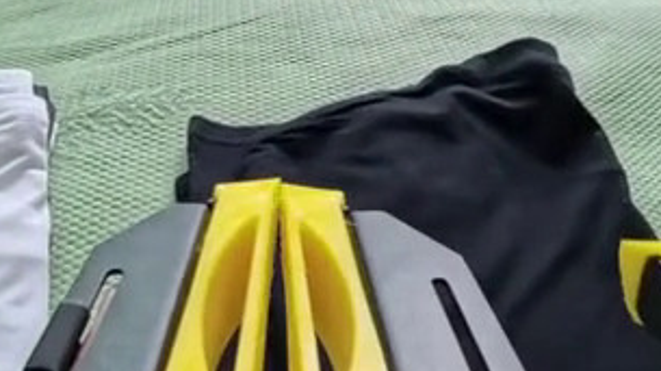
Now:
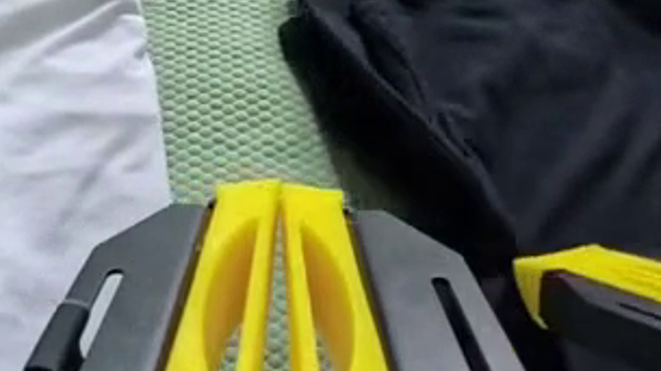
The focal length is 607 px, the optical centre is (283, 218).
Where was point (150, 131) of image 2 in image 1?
[36, 270]
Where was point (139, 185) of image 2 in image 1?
[20, 316]
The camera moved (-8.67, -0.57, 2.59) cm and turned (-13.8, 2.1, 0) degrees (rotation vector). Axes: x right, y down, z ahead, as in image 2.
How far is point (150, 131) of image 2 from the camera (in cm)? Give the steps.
Same point in image 1: (36, 270)
Lens distortion: too large to triangulate
Depth ≈ 29.3 cm
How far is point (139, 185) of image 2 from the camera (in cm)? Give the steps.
Same point in image 1: (20, 316)
Lens distortion: too large to triangulate
Depth ≈ 28.2 cm
